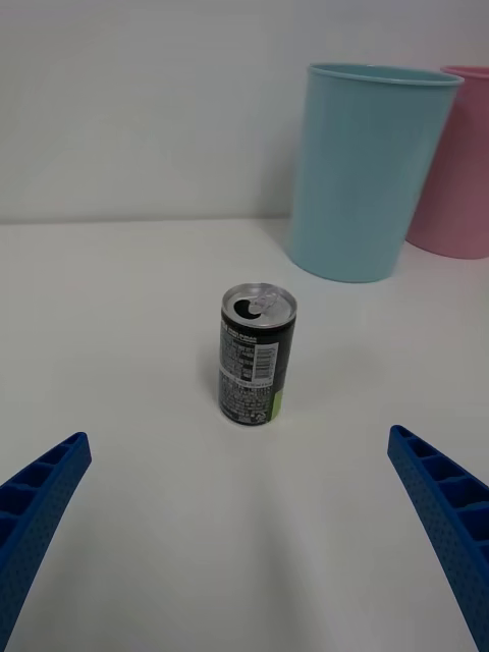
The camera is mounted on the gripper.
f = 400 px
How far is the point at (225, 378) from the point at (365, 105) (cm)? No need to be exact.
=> About 29 centimetres
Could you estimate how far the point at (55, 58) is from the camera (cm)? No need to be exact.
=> About 49 centimetres
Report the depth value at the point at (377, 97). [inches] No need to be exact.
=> About 15 inches
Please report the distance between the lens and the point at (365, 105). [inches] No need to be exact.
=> About 15 inches
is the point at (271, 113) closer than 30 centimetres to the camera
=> No
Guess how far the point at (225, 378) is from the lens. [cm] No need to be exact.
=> About 30 centimetres
